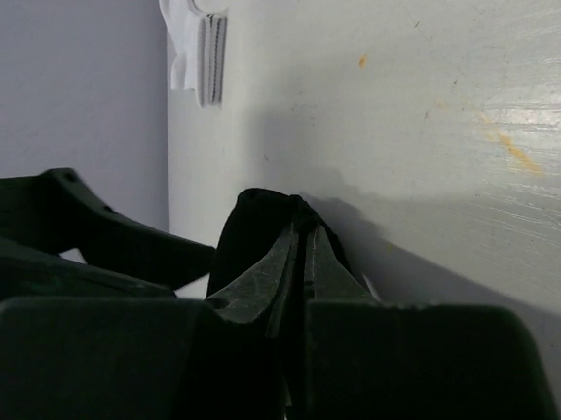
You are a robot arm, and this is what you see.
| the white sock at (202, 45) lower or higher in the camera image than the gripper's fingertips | higher |
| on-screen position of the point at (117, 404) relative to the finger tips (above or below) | below |
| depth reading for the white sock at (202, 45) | 0.313 meters |
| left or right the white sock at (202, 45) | left |
